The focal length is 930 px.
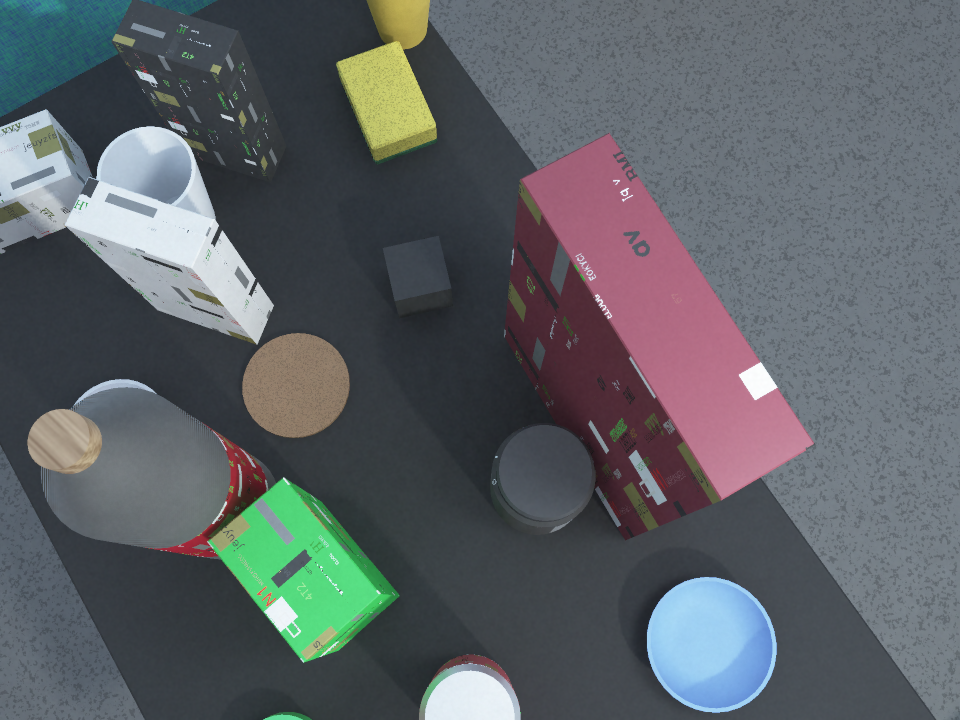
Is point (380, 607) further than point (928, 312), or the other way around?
point (928, 312)

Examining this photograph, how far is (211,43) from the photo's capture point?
664mm

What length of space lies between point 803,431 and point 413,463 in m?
0.37

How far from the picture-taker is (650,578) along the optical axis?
0.74 m

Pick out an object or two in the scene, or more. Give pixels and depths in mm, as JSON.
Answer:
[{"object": "coaster", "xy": [296, 385], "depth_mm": 777}, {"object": "jar", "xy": [541, 478], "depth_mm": 658}]

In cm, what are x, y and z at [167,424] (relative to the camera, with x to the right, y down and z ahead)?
(-17.5, 3.6, 52.3)

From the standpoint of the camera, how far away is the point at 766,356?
5.268ft

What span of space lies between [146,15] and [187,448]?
33.7cm

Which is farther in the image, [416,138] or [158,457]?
[416,138]

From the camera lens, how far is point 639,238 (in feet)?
1.60

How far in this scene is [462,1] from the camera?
5.841 feet

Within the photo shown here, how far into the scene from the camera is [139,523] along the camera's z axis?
51.4 centimetres

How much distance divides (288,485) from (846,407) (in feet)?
4.04

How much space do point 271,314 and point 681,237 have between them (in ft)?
3.39

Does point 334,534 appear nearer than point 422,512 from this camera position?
Yes

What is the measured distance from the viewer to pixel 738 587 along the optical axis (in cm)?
71.8

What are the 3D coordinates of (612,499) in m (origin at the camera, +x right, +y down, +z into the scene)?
(0.101, 0.106, 0.712)

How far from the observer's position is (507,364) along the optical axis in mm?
786
